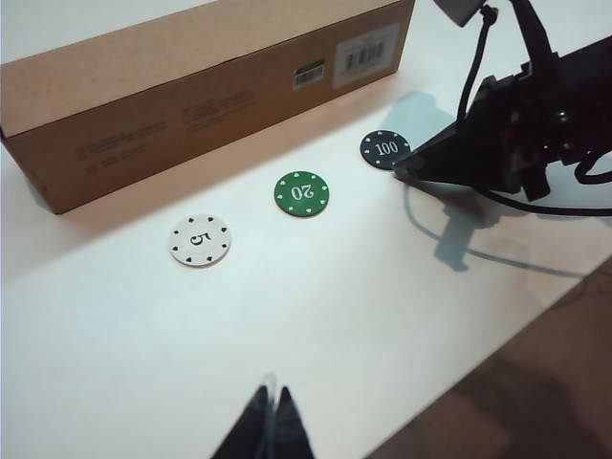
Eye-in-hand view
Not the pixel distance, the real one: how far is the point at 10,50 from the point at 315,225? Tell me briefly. Just about 30 cm.
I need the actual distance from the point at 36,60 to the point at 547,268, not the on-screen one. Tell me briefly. Close to 34 cm.
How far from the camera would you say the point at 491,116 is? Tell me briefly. Approximately 25 cm.
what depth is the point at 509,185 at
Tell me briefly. About 26 cm.
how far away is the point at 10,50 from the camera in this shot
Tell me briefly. 36 cm.
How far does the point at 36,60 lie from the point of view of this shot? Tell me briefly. Approximately 26 cm.
